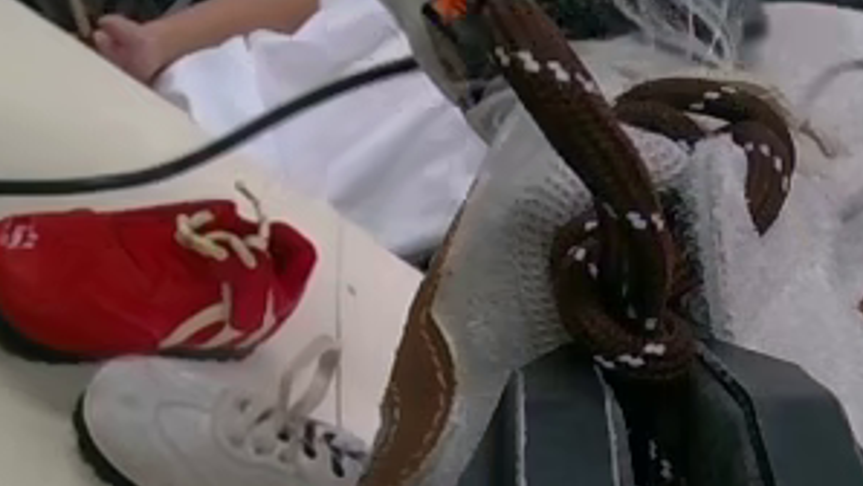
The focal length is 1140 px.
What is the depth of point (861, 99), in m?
0.154
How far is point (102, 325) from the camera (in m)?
0.469
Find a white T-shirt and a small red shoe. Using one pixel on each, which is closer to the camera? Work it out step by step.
White T-shirt: at (389, 151), depth ~ 99.2 cm
Small red shoe: at (183, 279), depth ~ 49.7 cm
Compare the depths: 49.7 < 99.2
Answer: small red shoe
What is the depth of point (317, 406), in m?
0.577
